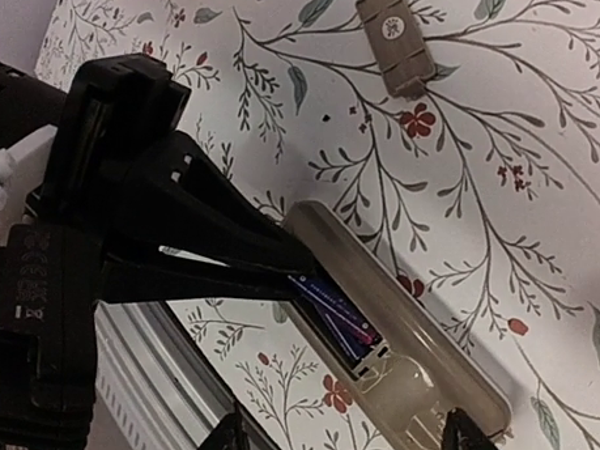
Relative to the camera, the spot at (102, 66) sits at a depth of 12 centimeters.
From the viewpoint of this photo, the spot at (259, 382) is 24 centimeters away.
The spot at (115, 445) has a depth from the camera of 36 centimeters.
The spot at (515, 212) lies at a distance from the spot at (239, 383) of about 18 centimeters.
The 3D distance between the spot at (259, 382) and the spot at (492, 302) comes to 14 centimeters.
